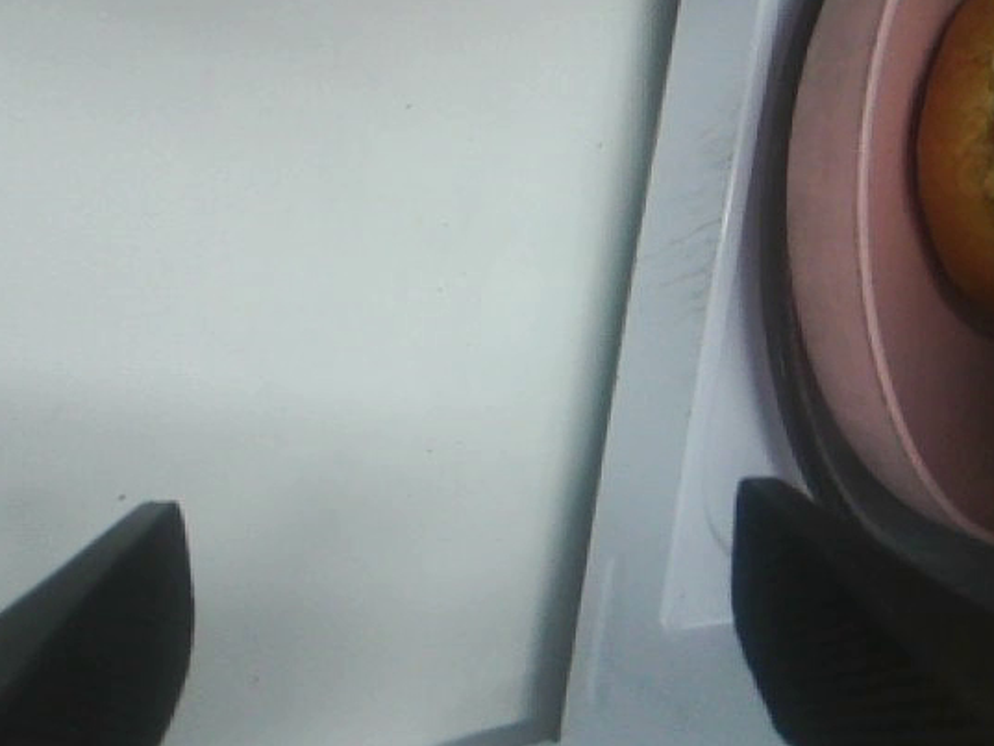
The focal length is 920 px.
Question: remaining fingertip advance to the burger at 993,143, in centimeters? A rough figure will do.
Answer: 15 cm

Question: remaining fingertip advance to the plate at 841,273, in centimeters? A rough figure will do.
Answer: 11 cm

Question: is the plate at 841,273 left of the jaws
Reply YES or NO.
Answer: NO

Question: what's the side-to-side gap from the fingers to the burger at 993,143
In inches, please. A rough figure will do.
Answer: right by 6 in

